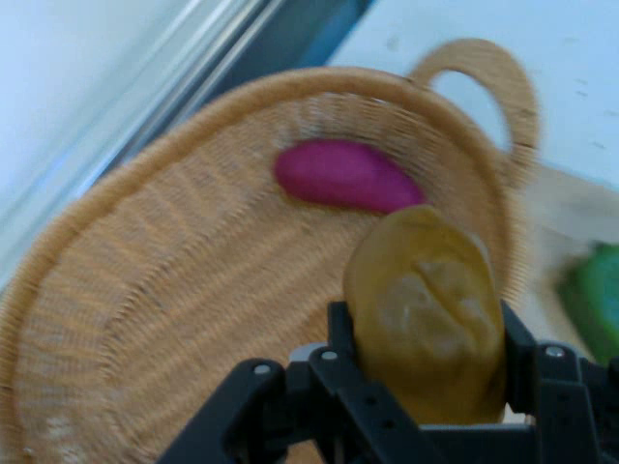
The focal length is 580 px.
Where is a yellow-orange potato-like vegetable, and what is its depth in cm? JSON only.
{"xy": [422, 299], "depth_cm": 15.1}
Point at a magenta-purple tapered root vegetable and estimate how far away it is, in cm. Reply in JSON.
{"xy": [334, 173], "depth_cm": 40.3}
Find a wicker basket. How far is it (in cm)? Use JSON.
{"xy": [184, 271], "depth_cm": 44.7}
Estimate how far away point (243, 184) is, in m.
0.453
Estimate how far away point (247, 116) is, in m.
0.427
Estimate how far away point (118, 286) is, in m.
0.446
